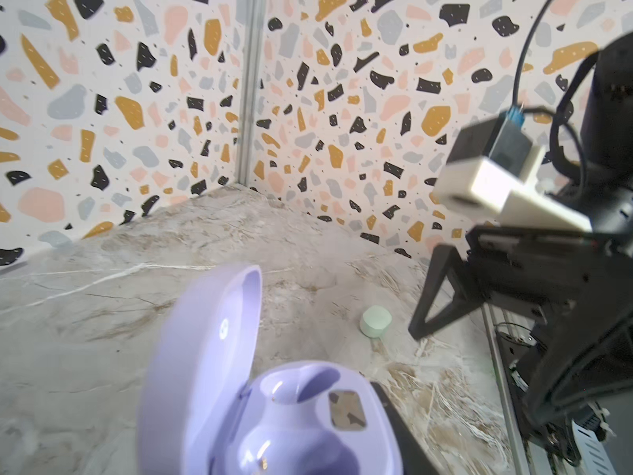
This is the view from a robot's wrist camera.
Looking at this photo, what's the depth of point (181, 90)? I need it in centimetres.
about 56.9 cm
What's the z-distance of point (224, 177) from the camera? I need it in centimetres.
about 80.5 cm
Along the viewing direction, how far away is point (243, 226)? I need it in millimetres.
about 615 mm
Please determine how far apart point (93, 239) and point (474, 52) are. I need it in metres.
about 0.818 m
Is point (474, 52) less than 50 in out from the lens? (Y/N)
Y
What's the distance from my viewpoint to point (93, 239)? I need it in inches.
about 18.0 in
